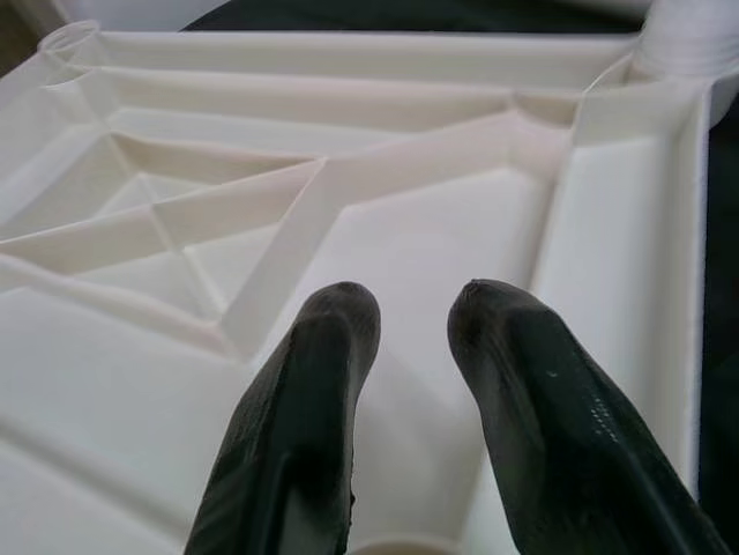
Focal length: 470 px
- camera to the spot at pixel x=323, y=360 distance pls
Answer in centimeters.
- 6.8 centimeters
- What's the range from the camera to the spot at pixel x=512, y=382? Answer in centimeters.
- 6.8 centimeters
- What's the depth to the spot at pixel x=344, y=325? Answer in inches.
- 3.1 inches
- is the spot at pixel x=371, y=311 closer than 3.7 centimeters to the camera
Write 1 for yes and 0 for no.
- 0
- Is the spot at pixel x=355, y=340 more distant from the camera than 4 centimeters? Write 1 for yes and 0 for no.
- 1
